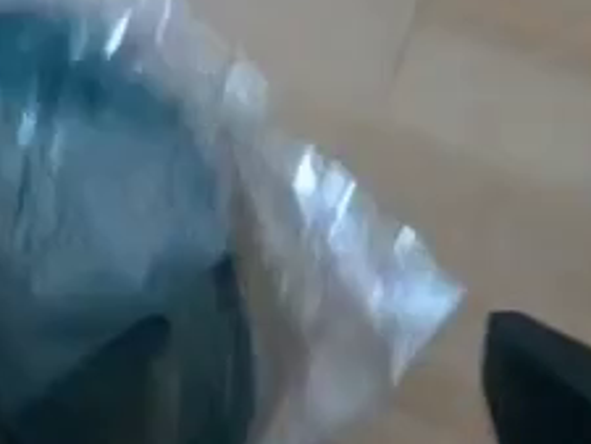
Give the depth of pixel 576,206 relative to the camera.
Close to 12.7 cm.
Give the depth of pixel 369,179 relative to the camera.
Close to 13.4 cm.
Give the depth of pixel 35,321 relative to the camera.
Close to 13.2 cm.
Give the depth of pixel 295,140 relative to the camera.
Close to 13.5 cm.
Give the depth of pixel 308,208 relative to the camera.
Close to 13.6 cm.
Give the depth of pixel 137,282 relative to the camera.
Close to 12.7 cm.
